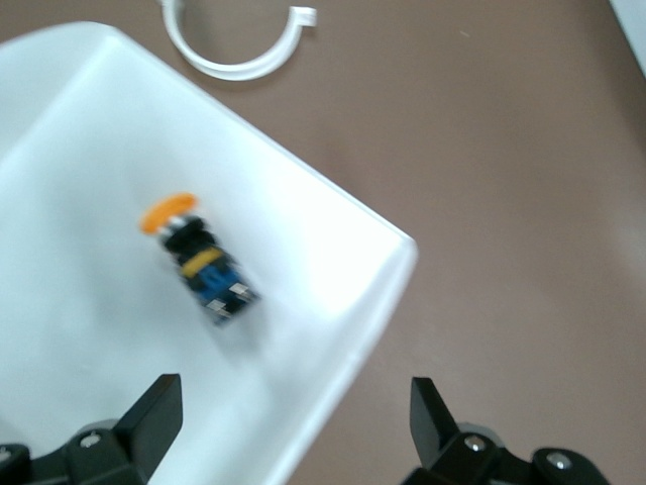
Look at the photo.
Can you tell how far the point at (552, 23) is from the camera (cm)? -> Approximately 50.3 centimeters.
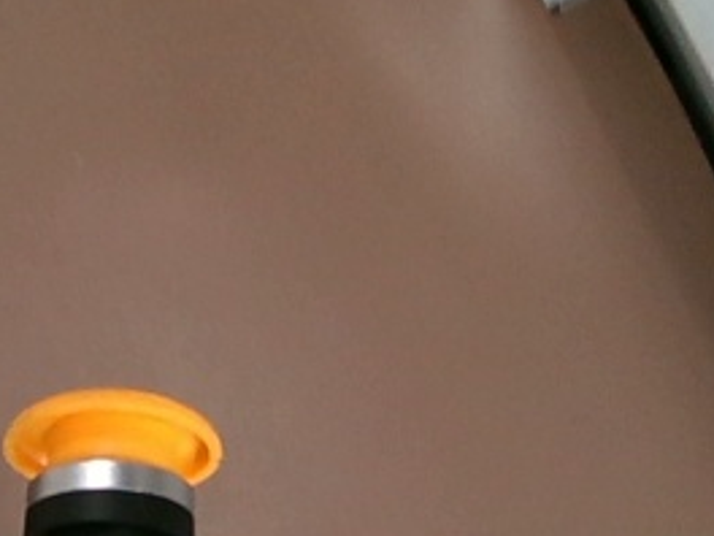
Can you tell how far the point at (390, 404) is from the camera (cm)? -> Approximately 49.1 centimeters.
